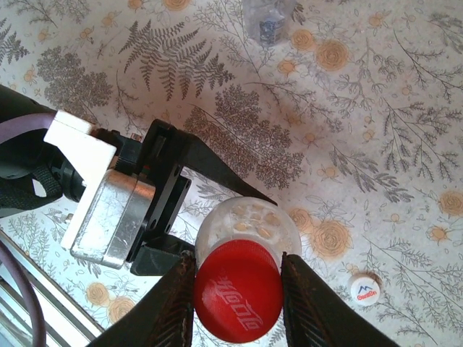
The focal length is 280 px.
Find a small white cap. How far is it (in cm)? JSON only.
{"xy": [364, 290], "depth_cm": 30.5}
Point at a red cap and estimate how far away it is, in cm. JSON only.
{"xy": [237, 282], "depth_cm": 8.9}
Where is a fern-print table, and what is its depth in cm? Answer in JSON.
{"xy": [376, 130], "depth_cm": 32.9}
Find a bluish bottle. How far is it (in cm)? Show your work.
Pixel: (268, 18)
Edges: (244, 23), (288, 23)
Span in pixels = 288 - 244 = 44 px
Physical span ≈ 4.9 cm
Depth = focal length × physical span / span in pixels = 280 × 4.9 / 44 = 31.2 cm
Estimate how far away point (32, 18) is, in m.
0.387
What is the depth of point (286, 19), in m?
0.309
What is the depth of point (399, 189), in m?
0.321
